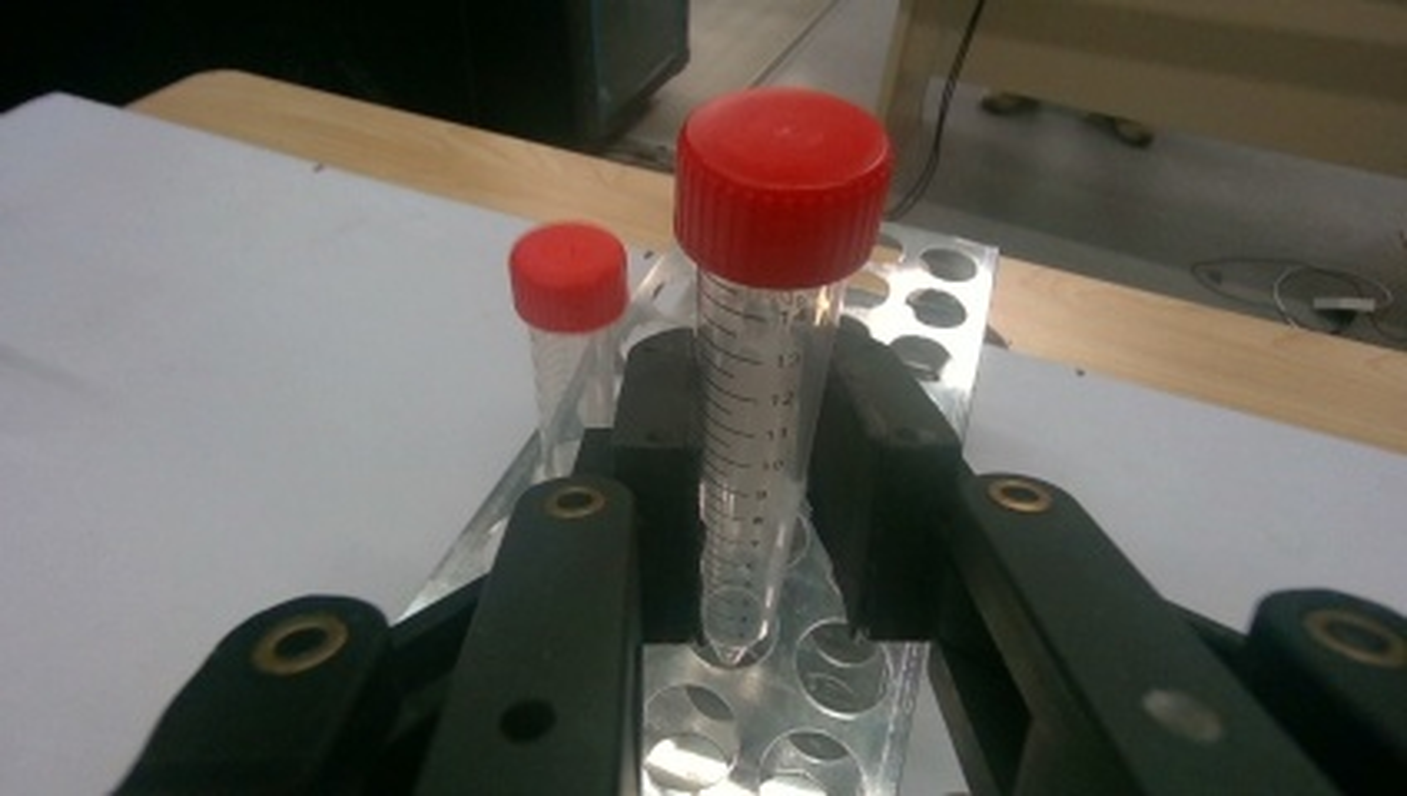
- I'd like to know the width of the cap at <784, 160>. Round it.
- Something like 2 cm.
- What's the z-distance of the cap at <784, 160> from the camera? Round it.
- Maybe 6 cm.
